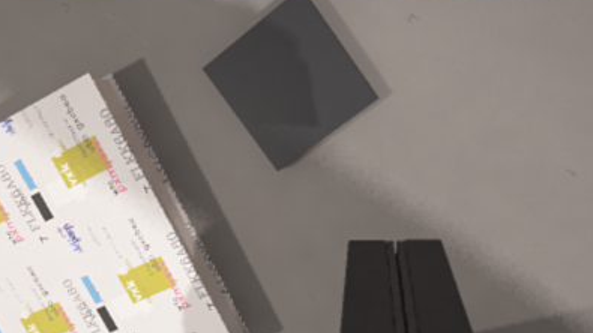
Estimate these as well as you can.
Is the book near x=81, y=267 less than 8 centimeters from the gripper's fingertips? No
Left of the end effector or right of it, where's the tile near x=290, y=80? Left
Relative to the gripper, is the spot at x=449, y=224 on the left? No
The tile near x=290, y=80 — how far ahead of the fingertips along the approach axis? 9.3 centimeters
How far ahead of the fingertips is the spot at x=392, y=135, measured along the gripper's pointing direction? 8.5 centimeters
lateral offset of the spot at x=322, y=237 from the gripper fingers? 2.3 centimeters to the left
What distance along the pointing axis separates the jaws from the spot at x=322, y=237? 7.4 centimeters
